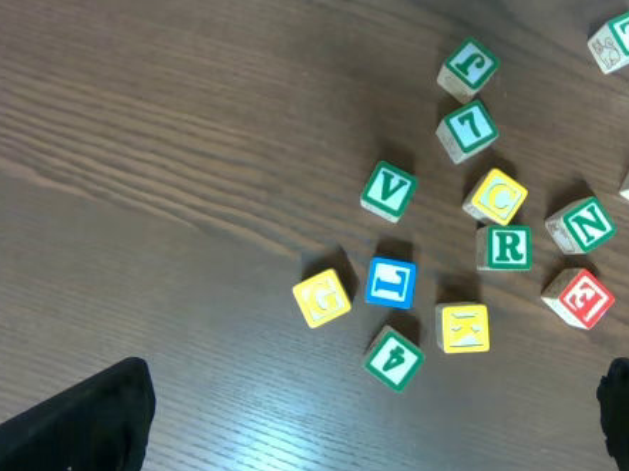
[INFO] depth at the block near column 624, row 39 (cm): 33.2
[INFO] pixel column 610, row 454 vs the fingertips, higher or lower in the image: lower
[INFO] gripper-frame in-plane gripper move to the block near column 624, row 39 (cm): right 18.2, up 4.6
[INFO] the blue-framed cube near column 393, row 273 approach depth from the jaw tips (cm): 19.0
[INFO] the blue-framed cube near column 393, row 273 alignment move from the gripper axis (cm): right 1.4, down 9.3
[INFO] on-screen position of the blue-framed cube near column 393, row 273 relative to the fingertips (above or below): above
